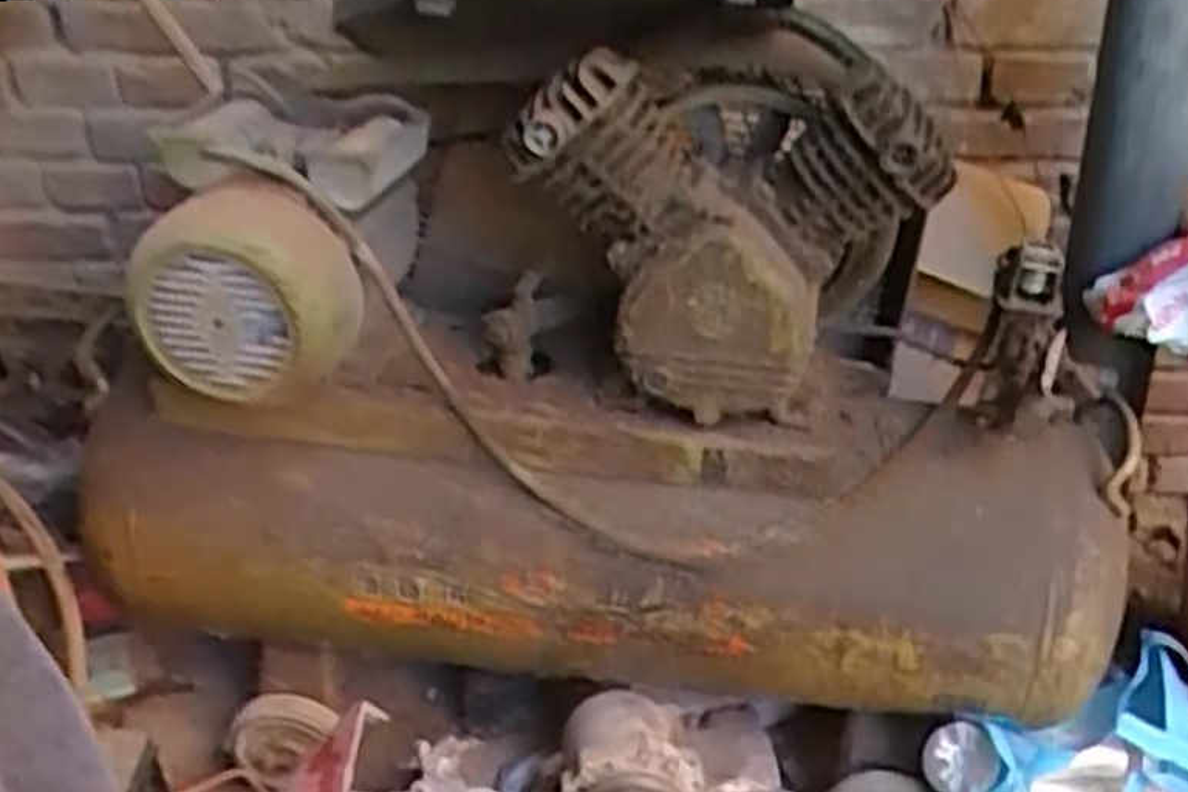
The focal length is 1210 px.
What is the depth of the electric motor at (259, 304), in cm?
92.4
